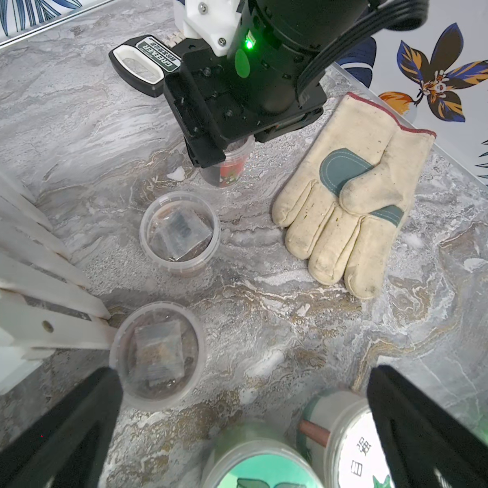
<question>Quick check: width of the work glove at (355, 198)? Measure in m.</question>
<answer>around 0.141 meters</answer>
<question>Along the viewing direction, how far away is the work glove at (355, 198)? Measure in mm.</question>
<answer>around 311 millimeters</answer>
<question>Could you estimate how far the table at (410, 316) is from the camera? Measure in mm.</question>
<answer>around 287 millimeters</answer>
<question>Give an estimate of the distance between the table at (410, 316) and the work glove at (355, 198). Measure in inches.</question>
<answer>around 5.1 inches</answer>
